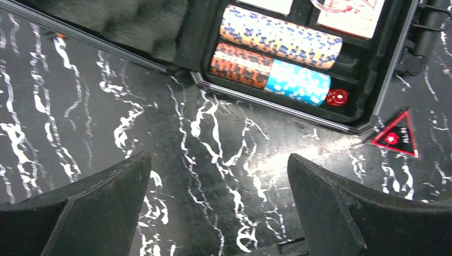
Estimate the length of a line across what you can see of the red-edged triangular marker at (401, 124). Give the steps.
True span ≈ 5.4 cm
Opposite edges: (394, 151), (406, 110)
Span in pixels = sqrt((406 - 394)^2 + (151 - 110)^2) = 43 px
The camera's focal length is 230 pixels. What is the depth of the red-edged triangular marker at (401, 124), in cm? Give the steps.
Distance = focal length * true span / span in pixels = 230 * 5.4 / 43 = 28.9 cm
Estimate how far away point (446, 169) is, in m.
0.299
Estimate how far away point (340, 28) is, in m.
0.269
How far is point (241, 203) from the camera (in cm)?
31.5
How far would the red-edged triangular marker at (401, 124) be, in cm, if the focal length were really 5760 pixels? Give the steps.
Distance = focal length * true span / span in pixels = 5760 * 5.4 / 43 = 723.3 cm
